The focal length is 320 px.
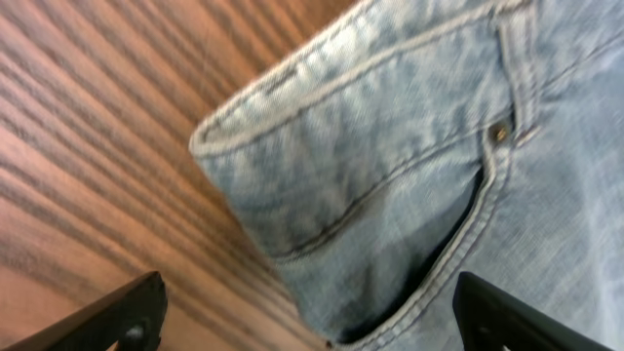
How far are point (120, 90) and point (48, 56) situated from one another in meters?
0.02

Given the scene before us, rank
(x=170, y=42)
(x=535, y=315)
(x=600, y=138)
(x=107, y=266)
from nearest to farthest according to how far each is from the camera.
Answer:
(x=535, y=315) < (x=170, y=42) < (x=107, y=266) < (x=600, y=138)

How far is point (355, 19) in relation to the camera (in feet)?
0.32

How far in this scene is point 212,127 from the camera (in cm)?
10.1

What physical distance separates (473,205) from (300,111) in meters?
0.09

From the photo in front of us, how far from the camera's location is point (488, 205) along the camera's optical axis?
0.14 m

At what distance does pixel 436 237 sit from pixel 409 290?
28 millimetres

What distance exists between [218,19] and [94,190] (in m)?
0.07

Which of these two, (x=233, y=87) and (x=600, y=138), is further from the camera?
(x=600, y=138)

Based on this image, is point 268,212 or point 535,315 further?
point 268,212

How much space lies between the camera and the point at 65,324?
0.06 m

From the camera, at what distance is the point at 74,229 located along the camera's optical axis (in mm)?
104

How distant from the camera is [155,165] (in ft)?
0.34

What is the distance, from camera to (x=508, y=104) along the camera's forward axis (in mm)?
121

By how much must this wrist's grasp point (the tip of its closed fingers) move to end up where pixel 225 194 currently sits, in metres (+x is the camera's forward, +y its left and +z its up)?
(0.015, 0.029, 0.027)

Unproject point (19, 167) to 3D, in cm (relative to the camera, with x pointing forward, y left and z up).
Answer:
(9.3, 8.7, 0.3)

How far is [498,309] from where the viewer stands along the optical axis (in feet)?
0.24

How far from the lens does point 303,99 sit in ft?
0.33

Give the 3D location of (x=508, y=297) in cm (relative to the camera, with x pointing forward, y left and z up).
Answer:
(7.5, -4.7, -2.9)

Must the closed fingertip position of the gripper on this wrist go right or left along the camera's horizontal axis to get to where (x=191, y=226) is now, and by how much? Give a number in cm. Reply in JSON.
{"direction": "left", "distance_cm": 4.3}

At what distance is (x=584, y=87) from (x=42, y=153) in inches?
7.78

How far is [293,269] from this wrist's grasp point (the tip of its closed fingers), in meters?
0.03

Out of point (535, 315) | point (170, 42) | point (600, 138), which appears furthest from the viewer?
point (600, 138)

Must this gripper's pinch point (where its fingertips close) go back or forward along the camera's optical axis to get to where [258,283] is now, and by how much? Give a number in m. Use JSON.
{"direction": "forward", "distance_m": 0.035}

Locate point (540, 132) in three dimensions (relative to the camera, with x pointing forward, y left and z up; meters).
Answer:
(0.131, -0.095, 0.019)

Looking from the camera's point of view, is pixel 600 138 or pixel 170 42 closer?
pixel 170 42

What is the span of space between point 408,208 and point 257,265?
6.4cm
